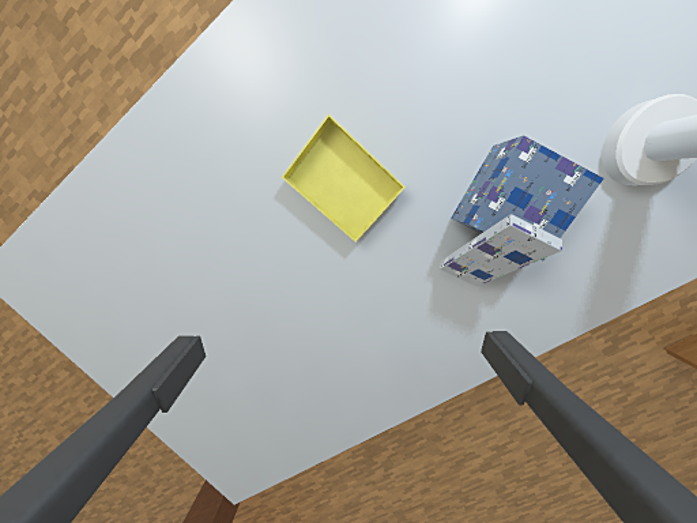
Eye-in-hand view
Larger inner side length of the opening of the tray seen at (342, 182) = 0.11 m
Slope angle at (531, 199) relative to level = 0°
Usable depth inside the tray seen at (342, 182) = 0.02 m
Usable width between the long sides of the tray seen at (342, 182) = 0.08 m
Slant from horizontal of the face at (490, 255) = 47°
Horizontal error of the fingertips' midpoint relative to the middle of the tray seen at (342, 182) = 0.06 m
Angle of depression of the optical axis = 74°
